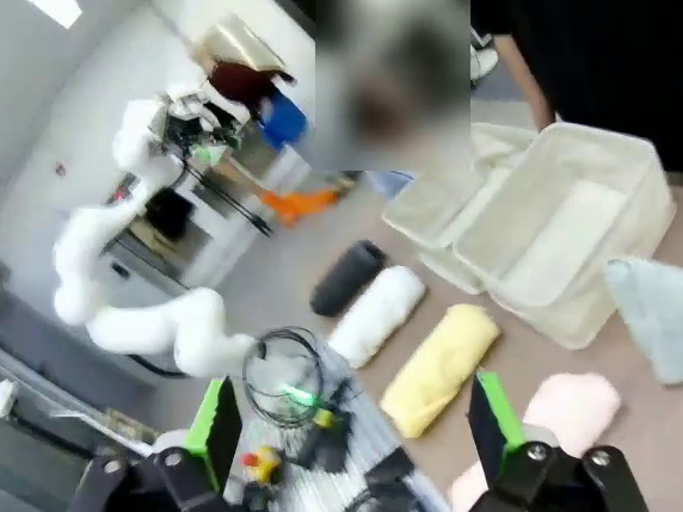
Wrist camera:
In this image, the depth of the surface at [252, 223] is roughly 4.4 m.
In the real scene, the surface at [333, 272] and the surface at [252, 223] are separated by 3.5 m, point to point.
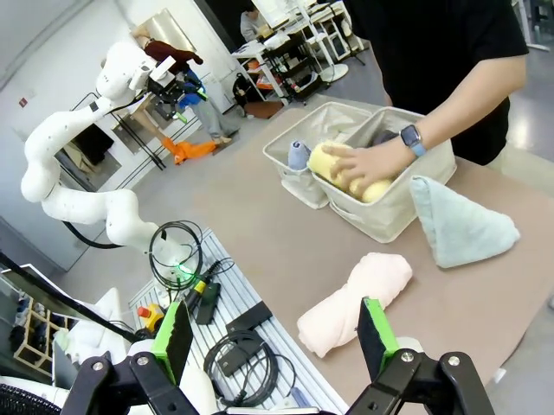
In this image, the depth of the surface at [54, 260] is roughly 3.8 m.
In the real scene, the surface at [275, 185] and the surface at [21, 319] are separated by 2.8 m, point to point.
